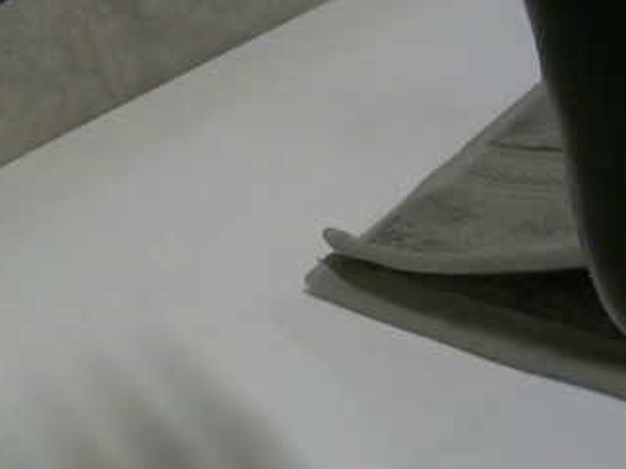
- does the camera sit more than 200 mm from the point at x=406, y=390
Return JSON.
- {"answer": true}
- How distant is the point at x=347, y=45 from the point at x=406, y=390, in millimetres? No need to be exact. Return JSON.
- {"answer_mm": 439}
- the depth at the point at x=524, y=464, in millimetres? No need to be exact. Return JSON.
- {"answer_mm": 233}
